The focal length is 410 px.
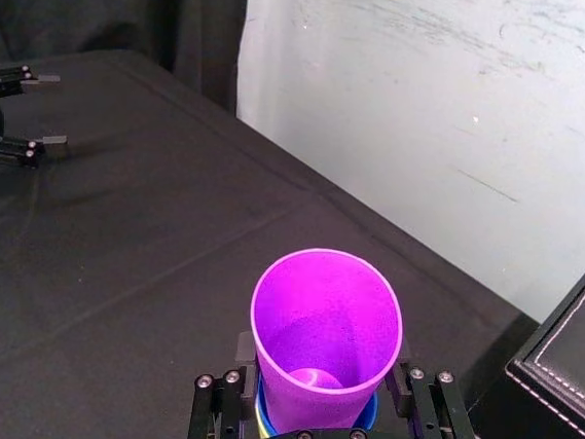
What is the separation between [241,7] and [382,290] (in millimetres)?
742

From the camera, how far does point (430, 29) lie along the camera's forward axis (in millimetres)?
610

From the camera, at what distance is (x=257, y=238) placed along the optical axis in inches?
16.91

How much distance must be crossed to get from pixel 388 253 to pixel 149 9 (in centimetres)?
66.8

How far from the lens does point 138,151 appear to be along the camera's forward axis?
0.53m

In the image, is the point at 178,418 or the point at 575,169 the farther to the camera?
the point at 575,169

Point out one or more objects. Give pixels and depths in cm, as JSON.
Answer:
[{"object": "purple cup", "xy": [323, 319], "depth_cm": 18.9}, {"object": "black tissue box", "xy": [570, 375], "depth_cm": 22.8}]

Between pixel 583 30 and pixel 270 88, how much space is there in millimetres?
638

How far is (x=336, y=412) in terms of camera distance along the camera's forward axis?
152mm

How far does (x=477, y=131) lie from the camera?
610 mm

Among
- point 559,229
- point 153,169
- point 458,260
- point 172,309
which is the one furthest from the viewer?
point 458,260

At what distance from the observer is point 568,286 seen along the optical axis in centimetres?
58.9

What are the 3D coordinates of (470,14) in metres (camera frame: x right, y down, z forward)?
(0.249, -0.287, 0.559)

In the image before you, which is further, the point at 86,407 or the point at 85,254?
the point at 85,254

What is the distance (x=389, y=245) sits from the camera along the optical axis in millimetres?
437

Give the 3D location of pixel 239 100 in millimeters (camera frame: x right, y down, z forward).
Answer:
(-143, -320, 1082)

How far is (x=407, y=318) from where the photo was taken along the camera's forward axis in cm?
36.7

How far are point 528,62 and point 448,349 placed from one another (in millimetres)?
404
